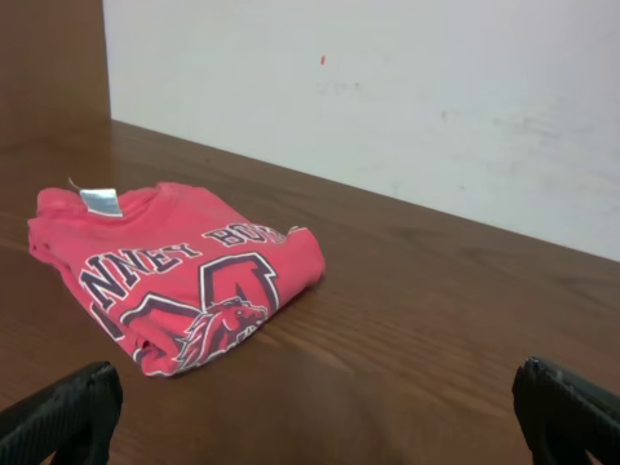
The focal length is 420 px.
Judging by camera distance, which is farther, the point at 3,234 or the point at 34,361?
the point at 3,234

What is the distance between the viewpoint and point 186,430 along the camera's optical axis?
26.9 cm

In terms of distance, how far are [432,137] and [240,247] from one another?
0.35 m

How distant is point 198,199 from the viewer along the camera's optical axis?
0.50 metres

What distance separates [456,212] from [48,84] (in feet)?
2.07

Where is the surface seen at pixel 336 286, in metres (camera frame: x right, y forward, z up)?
(0.027, 0.430, -0.055)

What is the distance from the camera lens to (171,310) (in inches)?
12.54

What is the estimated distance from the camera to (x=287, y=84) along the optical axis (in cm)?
62.5

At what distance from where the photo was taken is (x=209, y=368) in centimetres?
31.4

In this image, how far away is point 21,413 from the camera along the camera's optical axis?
67 millimetres

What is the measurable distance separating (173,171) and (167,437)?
42.0cm

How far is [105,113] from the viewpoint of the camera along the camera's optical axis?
28.93 inches

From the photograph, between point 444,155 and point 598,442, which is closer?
point 598,442

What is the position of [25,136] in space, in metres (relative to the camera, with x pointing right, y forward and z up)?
(-0.411, 0.610, 0.139)

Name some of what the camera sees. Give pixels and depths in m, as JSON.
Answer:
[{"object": "pale wall", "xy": [486, 105], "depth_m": 0.547}, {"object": "red tee", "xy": [182, 279], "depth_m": 0.337}]

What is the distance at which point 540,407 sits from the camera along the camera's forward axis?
0.275 feet

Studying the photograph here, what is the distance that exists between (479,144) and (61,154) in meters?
0.59

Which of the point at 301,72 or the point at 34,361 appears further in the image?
the point at 301,72
